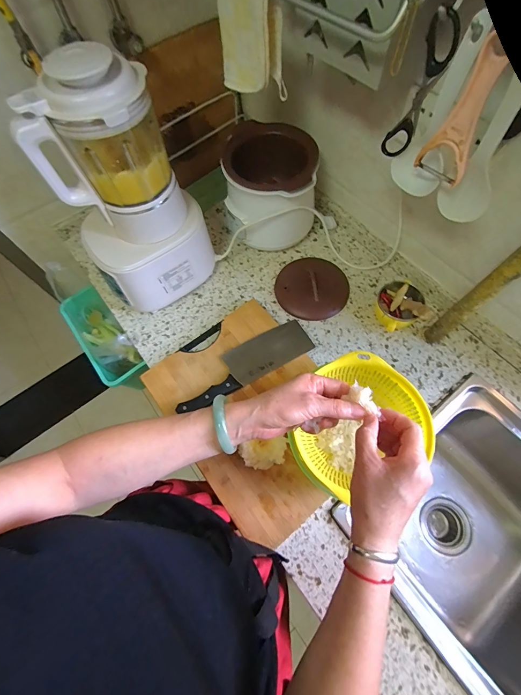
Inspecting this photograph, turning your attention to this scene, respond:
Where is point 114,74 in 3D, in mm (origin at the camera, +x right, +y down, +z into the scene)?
(-187, -352, 395)

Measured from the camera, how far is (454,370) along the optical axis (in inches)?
24.77

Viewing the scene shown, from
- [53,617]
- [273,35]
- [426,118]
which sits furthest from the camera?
[273,35]

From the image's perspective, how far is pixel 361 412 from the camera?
346 mm

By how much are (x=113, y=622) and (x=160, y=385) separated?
438 millimetres

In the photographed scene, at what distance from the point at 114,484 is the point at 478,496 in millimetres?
806

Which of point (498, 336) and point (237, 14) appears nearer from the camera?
point (237, 14)

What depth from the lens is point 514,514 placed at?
708mm

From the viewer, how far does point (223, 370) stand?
633 mm

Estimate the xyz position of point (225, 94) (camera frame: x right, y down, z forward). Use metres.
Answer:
(-0.080, -0.582, 0.702)

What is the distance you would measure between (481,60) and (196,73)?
0.63 metres

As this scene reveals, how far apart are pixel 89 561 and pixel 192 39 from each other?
907mm

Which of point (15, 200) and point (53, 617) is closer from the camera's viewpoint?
point (53, 617)

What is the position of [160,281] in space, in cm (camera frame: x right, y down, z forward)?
(-20.5, -13.7, 64.2)

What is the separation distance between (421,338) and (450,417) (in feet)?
0.55

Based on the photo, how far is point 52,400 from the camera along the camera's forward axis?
55.40 inches

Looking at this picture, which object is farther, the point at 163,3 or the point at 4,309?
the point at 4,309

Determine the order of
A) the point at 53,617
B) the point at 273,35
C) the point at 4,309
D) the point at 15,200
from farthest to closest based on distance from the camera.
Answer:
the point at 4,309 > the point at 15,200 > the point at 273,35 > the point at 53,617

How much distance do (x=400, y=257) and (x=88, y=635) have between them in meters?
0.76

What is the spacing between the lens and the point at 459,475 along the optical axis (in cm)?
75.8

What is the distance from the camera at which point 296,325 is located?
2.138 ft

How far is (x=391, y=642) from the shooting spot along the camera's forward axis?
0.47 m

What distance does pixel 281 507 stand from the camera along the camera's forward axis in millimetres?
536
